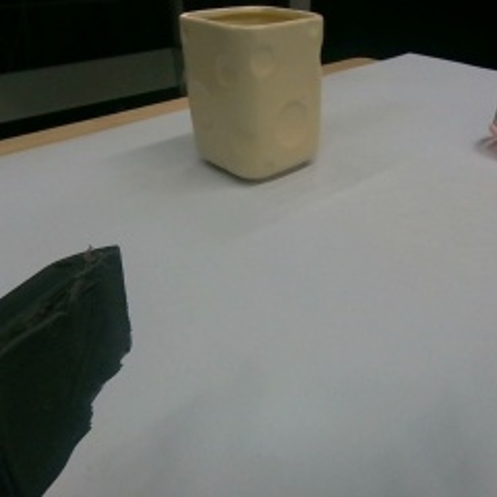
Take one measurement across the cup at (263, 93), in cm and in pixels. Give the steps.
Actual size: about 9.9 cm
Endpoints: (187, 93), (319, 93)
Size in pixels = 319 - 187 = 132 px
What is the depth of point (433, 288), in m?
0.246
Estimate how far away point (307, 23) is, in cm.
30.3
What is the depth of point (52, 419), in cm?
6.6
